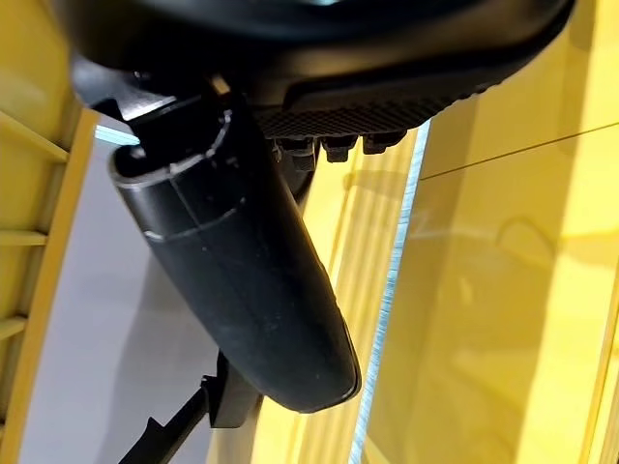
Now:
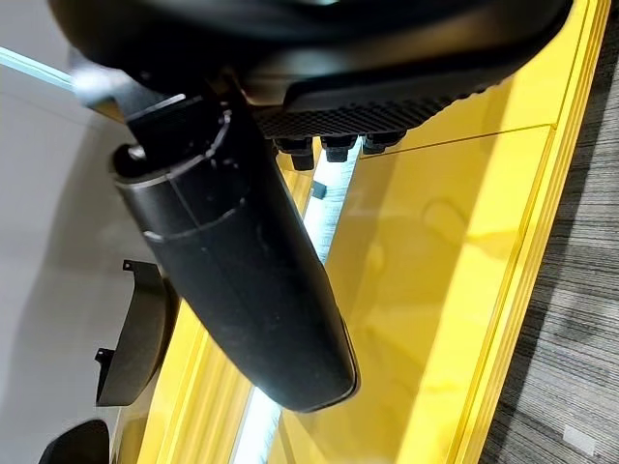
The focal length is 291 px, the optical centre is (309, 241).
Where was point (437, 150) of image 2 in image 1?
[508, 161]
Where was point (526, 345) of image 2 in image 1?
out of view
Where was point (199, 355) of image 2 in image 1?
hidden
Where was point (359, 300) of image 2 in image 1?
[440, 325]
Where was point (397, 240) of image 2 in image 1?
[476, 258]
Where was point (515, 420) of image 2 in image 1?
out of view
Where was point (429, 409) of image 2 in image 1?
[546, 445]
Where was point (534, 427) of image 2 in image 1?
out of view
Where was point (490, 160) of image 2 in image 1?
[575, 164]
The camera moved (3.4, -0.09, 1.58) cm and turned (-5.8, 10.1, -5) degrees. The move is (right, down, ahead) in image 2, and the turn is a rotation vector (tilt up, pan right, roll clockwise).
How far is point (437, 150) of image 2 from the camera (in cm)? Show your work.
In image 1: (508, 161)
Lens distortion: small
Without the rotation = (508, 161) rotated by (5.8, -10.1, 5) degrees = (451, 152)
Parallax in x = 451 - 437 = 14 px
Pixels from centre = 451 - 309 = 142 px
Depth = (focal length · move right - pixels from centre · move ahead) / parallax = (291 · 3.4 - 142 · 1.58) / 14 = (989.4 - 224.36) / 14 = 765.04 / 14 = 54.6 cm
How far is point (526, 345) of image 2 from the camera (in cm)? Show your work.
In image 1: out of view, so can't triangulate
Estimated depth ≈ 52.3 cm
